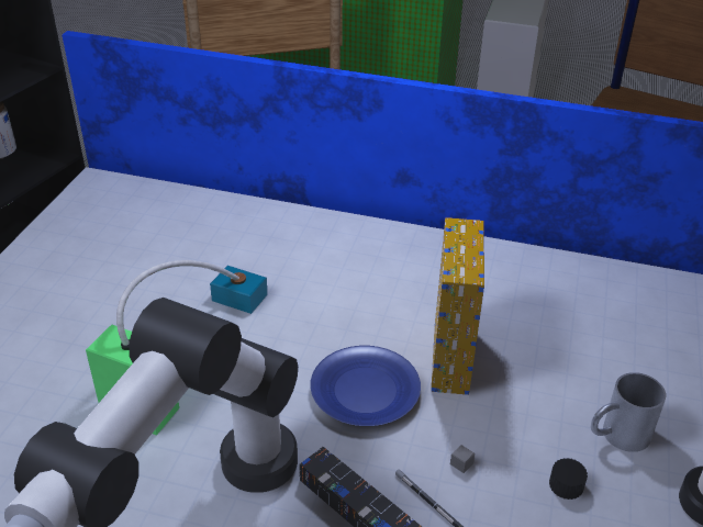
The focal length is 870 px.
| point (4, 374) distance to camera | 132 cm |
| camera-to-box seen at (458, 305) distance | 119 cm |
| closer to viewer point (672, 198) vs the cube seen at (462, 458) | the cube seen at (462, 458) |
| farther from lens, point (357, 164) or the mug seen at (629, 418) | point (357, 164) |
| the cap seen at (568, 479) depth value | 114 cm |
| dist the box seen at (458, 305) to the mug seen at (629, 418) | 28 cm |
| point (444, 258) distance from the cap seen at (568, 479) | 34 cm |
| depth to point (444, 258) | 121 cm |
